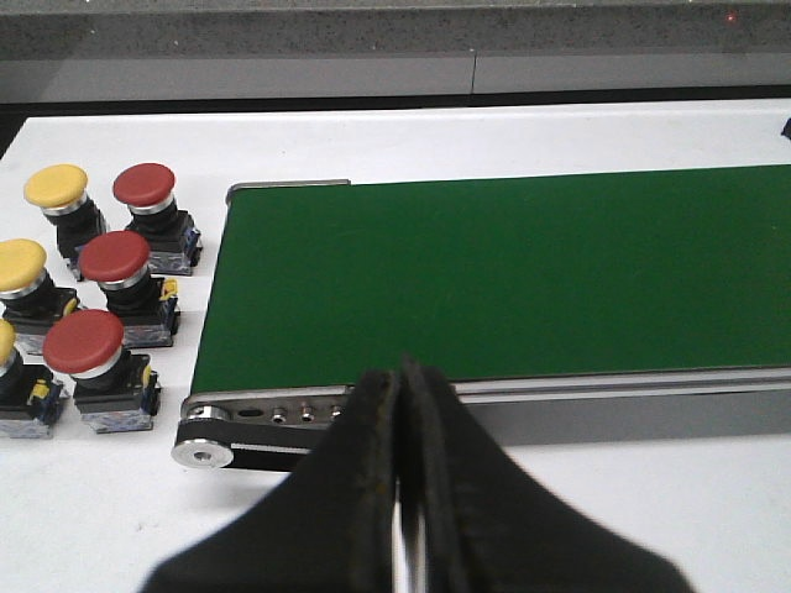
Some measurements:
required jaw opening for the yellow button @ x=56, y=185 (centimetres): 3.7
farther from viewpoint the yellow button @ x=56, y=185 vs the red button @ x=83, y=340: yellow button
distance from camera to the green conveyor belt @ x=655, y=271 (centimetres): 33.8
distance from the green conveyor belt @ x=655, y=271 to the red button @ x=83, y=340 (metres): 0.304
